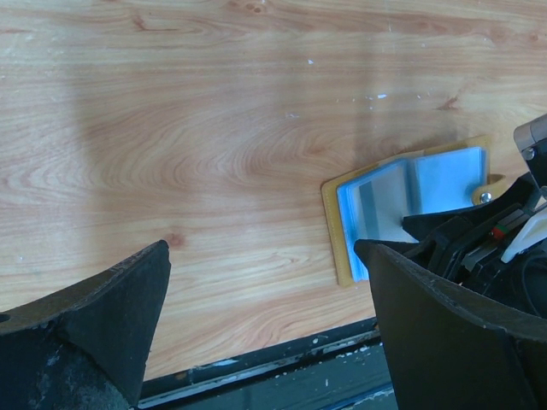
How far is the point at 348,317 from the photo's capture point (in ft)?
1.155

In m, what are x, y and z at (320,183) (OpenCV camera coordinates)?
(0.038, -0.017, 0.298)

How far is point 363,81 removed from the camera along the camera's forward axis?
287 mm

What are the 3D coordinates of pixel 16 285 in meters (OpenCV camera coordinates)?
(-0.164, 0.052, 0.233)

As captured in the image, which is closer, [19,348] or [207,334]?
[19,348]

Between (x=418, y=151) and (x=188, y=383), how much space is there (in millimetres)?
282

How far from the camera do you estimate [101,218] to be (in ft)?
0.791

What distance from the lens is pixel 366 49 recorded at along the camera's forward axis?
0.280 meters

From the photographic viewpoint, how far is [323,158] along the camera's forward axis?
0.293 m

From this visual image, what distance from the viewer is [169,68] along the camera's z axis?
0.232 metres

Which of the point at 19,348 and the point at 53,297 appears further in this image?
the point at 53,297

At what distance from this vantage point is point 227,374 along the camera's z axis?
12.74 inches

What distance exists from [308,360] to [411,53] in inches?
11.34

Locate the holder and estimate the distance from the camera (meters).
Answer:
(415,192), 0.320 meters

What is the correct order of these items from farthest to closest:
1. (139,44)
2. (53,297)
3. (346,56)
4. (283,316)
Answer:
(283,316), (346,56), (139,44), (53,297)

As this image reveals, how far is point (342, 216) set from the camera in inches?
11.98

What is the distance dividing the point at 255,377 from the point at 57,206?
22.3 centimetres

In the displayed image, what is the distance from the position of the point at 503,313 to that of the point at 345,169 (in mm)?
229
